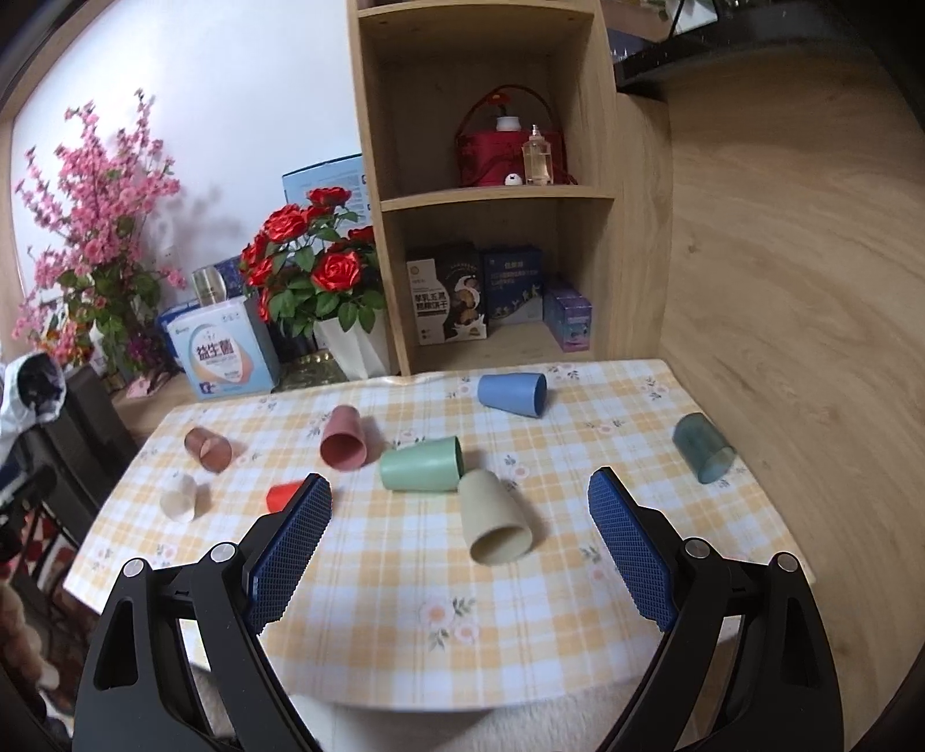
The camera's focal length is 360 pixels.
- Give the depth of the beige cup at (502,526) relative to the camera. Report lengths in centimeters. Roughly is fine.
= 34
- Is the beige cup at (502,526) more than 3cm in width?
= Yes.
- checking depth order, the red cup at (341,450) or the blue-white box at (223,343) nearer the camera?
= red cup
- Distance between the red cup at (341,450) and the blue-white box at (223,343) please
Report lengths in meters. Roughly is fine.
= 0.48
